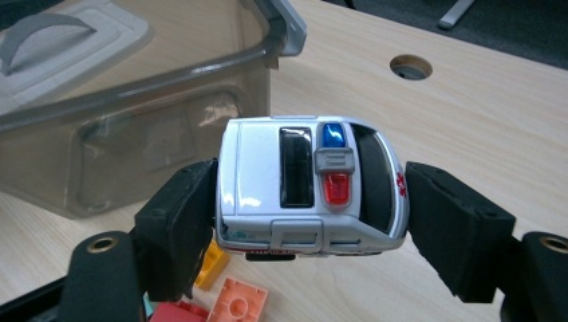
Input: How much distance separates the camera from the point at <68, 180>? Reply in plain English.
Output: Estimated at 20.3 centimetres.
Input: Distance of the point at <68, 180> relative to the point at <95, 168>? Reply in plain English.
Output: Approximately 2.2 centimetres.
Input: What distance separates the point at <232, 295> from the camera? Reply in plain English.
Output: Estimated at 19.6 centimetres.
